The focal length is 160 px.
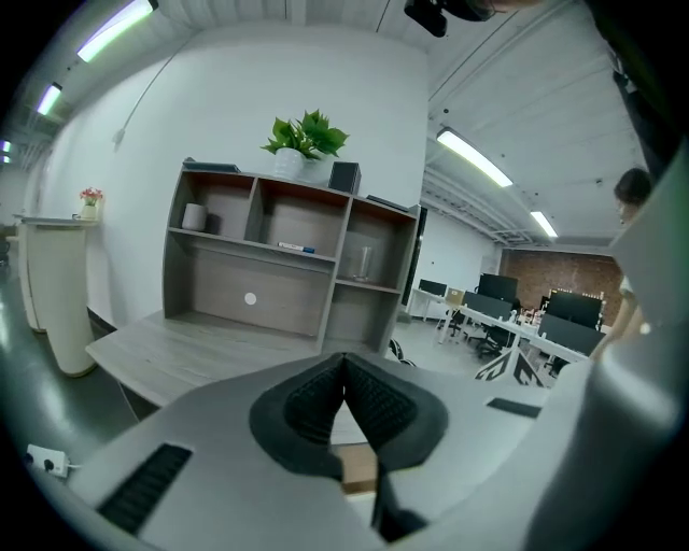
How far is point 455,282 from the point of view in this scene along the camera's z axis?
12.045 feet

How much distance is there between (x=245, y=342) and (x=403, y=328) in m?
3.039

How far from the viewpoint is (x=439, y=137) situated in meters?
1.147

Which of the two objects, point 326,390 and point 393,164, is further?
point 393,164

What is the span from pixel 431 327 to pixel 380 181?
11.856 feet

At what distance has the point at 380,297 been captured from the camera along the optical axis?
68.2 cm

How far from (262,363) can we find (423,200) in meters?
3.786

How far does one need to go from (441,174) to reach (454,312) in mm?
2543

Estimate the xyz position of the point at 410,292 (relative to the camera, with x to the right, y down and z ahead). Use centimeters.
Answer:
(158.3, 41.4, 357.0)

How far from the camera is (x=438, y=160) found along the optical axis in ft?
6.329

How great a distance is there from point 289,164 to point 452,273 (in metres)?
4.357

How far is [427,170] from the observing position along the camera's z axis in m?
2.134

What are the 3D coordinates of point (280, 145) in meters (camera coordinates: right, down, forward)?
(-0.194, -0.406, 0.415)

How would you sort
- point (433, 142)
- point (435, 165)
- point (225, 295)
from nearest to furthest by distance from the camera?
point (225, 295)
point (433, 142)
point (435, 165)

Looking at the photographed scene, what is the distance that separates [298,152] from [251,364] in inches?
25.65

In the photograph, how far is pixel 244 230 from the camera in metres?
0.442

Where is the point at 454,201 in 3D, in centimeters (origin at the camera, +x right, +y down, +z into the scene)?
(246.3, -158.9, 296.1)

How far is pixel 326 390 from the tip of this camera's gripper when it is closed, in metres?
0.035

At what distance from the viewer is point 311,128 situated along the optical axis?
0.409 m

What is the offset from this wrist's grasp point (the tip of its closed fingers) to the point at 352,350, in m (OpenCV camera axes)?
(0.033, 0.248, 0.497)

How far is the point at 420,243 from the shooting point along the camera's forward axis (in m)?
3.465

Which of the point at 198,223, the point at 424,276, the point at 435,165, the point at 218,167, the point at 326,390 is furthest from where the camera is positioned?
the point at 424,276

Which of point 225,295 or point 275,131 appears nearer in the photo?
point 275,131

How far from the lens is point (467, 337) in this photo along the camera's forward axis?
2.875m

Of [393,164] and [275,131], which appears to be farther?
[393,164]

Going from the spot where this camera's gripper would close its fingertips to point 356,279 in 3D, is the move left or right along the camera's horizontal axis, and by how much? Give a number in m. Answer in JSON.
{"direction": "right", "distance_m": 0.047}

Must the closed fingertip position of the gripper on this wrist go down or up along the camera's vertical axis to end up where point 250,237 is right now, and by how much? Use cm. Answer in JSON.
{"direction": "up", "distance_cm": 17.7}
